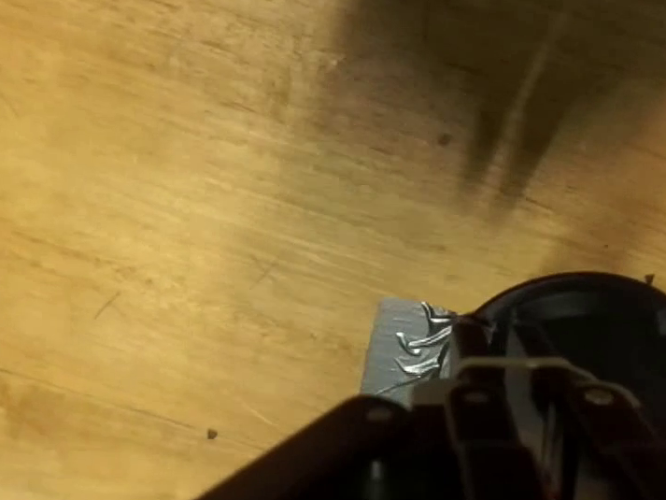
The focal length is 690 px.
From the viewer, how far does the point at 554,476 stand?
12.9cm

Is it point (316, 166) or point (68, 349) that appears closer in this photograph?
point (316, 166)

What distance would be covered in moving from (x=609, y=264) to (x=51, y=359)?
0.228m

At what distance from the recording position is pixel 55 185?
25.2 centimetres

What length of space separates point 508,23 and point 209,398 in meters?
0.192

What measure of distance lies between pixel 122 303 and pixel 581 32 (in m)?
0.193

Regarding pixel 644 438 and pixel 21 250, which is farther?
pixel 21 250

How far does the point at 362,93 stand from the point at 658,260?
121mm

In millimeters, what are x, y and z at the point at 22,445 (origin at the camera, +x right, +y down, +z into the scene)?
(-143, 91, 324)

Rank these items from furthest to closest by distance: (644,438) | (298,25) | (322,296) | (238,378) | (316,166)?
(238,378), (322,296), (316,166), (298,25), (644,438)

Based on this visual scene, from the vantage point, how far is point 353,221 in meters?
0.246

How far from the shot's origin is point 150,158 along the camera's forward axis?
0.242 meters

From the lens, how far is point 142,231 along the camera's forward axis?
0.258 m

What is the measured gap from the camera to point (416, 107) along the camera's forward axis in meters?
0.222

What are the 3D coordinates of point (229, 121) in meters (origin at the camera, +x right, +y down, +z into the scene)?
(-0.034, -0.043, 0.232)

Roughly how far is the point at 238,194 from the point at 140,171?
3.5 cm

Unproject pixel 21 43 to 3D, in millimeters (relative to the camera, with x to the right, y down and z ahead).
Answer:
(-99, -66, 227)

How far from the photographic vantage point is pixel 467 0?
205mm

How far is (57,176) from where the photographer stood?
0.250 m

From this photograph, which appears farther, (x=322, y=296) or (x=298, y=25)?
(x=322, y=296)

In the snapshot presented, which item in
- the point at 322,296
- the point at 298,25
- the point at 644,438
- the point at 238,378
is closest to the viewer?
the point at 644,438

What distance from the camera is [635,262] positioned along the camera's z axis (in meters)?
0.241
